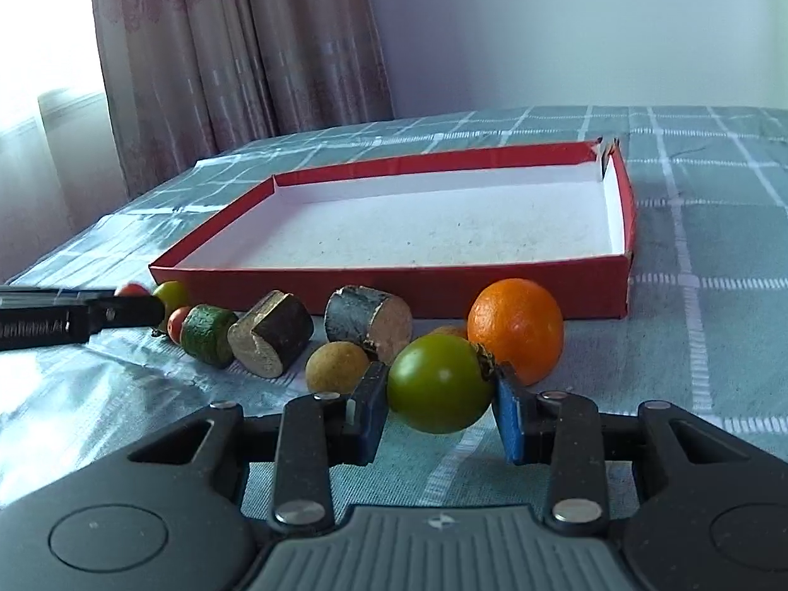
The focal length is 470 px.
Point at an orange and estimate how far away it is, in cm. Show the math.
Pixel: (516, 320)
Endpoints: (480, 293), (559, 356)
Apparent span = sqrt((559 - 480)**2 + (356 - 293)**2) = 101 px
Physical span ~ 4.1 cm
Distance = focal length * physical span / apparent span = 470 * 4.1 / 101 = 19.1 cm
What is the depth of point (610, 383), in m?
0.183
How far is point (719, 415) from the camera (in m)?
0.152
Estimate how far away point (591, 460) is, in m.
0.069
